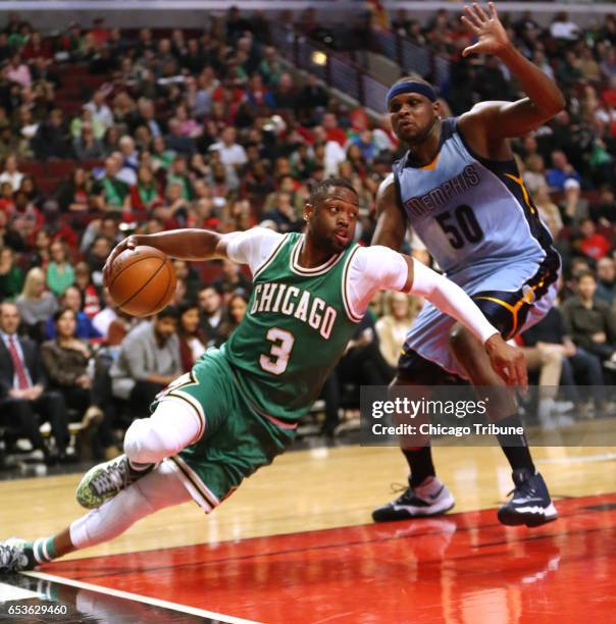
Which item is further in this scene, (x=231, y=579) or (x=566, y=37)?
(x=566, y=37)

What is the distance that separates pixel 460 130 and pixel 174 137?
967cm

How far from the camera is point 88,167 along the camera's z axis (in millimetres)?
13570

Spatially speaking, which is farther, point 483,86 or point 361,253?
point 483,86

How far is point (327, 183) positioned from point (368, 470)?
3.61 metres

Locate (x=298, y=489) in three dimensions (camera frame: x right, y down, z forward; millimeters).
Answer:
(-58, 1073, 7004)

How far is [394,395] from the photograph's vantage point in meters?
5.75

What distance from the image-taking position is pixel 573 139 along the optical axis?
16.9 metres

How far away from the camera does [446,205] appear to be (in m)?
5.36

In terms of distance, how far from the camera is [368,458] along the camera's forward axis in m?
8.45

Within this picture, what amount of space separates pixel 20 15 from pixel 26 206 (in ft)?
22.3

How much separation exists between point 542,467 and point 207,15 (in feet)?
44.4

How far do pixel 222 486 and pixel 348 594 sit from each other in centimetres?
65

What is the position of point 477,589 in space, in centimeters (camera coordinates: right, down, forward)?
(61, 101, 420)

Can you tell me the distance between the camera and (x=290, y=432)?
15.1ft

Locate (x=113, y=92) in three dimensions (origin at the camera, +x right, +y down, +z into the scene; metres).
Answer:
(-2.59, -2.93, 15.51)

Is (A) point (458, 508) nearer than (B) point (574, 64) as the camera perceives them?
Yes

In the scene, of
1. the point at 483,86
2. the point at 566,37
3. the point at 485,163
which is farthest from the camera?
the point at 566,37

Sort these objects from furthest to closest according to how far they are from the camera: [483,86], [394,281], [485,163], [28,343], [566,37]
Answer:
[566,37] > [483,86] > [28,343] > [485,163] > [394,281]

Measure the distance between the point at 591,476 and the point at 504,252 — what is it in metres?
2.30

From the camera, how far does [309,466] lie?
8.11m

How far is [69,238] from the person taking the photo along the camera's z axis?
11758mm

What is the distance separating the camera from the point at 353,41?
19938 millimetres
